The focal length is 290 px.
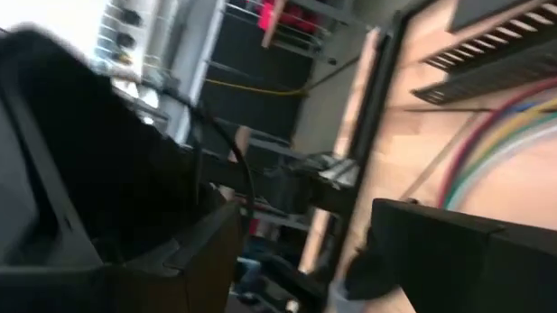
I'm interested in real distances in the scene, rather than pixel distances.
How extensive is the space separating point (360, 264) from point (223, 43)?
409.2 cm

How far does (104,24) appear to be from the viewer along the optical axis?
3302 millimetres

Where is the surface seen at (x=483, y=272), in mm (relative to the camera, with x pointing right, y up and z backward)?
(45, -26, -63)

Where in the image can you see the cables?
(495, 139)

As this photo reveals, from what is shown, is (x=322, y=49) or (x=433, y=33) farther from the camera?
(x=322, y=49)

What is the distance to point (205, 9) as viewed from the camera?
4043 millimetres

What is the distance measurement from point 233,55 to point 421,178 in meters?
4.013

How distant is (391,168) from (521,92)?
20.9 cm

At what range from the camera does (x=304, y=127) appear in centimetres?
415.7

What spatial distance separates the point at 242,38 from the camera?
159.20 inches

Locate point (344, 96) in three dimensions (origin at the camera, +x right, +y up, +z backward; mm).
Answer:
(703, 644, -3112)

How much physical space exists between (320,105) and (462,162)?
11.779 feet

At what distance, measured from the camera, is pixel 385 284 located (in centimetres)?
38.5

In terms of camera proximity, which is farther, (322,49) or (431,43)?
(322,49)

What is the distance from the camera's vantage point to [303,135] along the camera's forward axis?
13.415 feet

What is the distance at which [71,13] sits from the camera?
298.5 centimetres

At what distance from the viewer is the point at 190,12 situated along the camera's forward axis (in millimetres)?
4032

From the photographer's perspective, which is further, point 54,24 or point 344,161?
point 54,24
